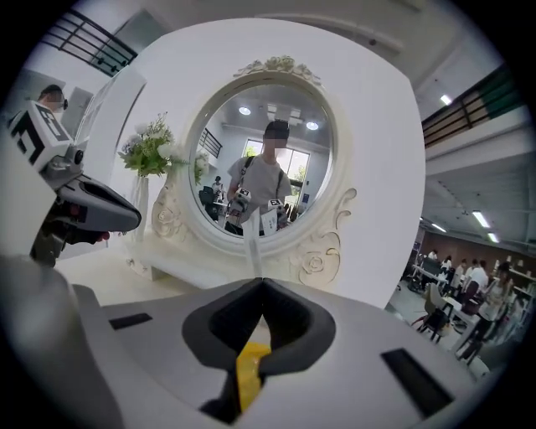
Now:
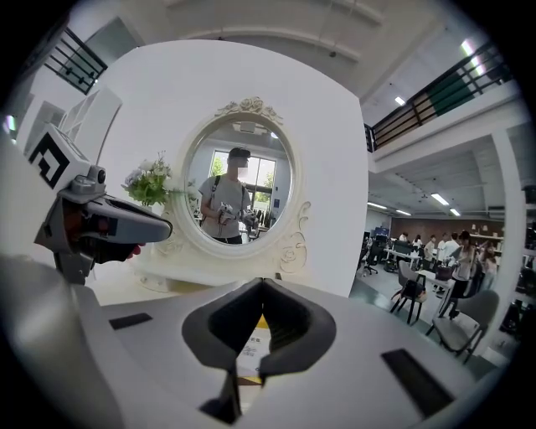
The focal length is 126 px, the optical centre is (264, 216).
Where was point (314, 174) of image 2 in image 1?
[363, 153]
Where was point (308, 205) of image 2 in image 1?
[353, 195]
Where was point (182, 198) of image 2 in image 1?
[184, 170]
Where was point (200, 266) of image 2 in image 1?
[196, 258]
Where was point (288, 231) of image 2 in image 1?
[318, 229]
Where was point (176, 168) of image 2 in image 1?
[181, 135]
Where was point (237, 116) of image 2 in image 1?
[261, 75]
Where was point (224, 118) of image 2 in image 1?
[246, 79]
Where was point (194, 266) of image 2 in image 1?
[189, 256]
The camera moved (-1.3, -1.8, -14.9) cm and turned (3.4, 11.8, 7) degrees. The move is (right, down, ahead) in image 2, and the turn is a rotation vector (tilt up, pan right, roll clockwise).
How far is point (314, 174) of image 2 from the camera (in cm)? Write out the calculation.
Same point in image 1: (363, 153)
Lens distortion: too large to triangulate
Depth by eye ≈ 50.7 cm
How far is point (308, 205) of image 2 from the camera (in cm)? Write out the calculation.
Same point in image 1: (353, 195)
Lens distortion: too large to triangulate
Depth by eye ≈ 49.9 cm
